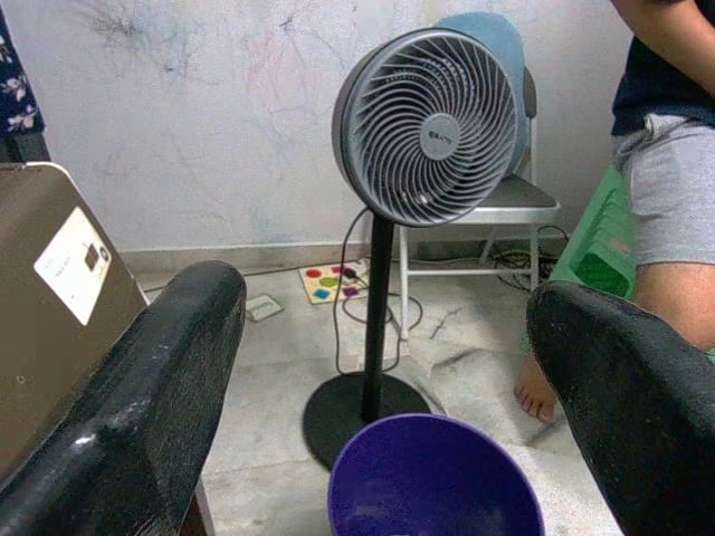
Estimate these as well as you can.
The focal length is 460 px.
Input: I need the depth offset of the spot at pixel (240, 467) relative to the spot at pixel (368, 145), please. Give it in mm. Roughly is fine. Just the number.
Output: 329
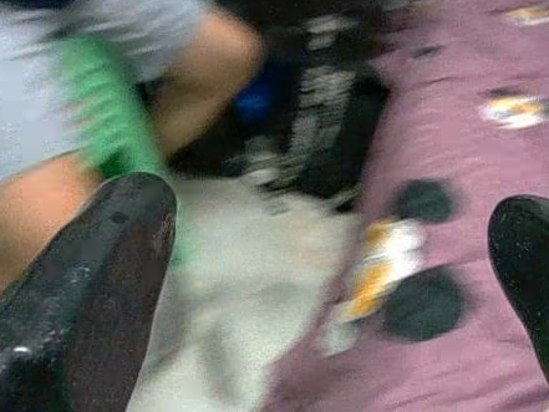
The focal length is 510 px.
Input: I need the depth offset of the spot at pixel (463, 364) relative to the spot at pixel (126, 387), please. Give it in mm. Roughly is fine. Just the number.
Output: 328
